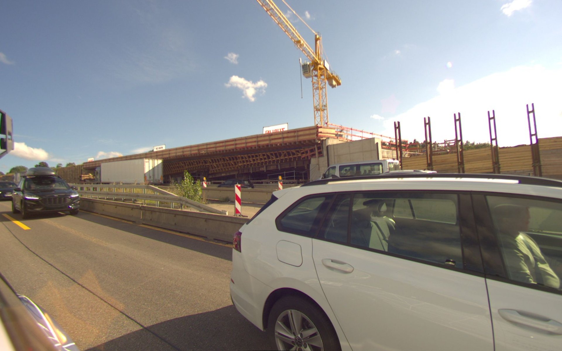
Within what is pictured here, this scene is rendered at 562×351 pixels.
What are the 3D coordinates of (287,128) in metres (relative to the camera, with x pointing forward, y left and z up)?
(29.80, -1.05, 4.59)

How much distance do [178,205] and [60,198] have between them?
4.75m

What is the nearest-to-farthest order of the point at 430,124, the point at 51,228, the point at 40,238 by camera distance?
the point at 40,238
the point at 51,228
the point at 430,124

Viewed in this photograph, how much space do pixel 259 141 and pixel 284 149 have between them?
287 centimetres

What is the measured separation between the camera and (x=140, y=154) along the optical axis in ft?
161

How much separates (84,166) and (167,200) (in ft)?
214

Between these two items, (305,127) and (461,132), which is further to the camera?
(305,127)

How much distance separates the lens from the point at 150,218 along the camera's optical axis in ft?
30.4

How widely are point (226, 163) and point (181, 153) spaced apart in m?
7.71

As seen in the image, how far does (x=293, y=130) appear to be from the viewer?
29.1 metres

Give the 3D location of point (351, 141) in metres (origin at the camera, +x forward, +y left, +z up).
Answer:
(26.26, -6.74, 2.86)

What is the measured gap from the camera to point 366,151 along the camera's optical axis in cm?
2543

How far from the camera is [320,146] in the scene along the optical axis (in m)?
28.2

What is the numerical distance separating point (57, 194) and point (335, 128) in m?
23.2

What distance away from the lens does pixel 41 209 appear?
1162 cm

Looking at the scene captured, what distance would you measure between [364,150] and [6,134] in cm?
2380

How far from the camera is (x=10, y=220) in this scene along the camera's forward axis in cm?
1137

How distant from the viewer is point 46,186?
14483 mm

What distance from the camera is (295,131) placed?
29.0m

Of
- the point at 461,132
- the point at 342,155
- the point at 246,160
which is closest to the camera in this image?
the point at 461,132

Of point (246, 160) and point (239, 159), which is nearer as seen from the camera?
point (246, 160)

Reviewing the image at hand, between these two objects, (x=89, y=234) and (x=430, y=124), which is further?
(x=430, y=124)

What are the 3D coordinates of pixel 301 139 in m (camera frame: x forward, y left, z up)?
(28.58, -2.38, 3.32)
